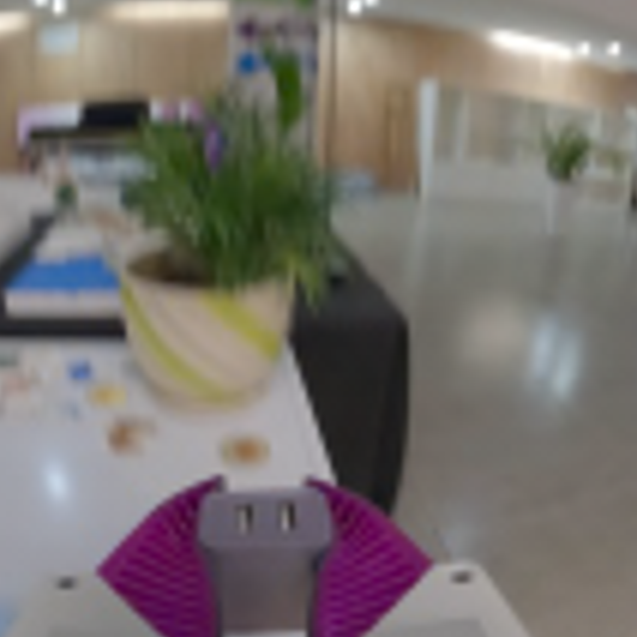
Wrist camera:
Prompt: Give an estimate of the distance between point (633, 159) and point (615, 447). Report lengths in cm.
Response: 566.9

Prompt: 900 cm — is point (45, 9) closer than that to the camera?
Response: Yes.

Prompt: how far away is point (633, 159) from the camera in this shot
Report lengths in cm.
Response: 580.2

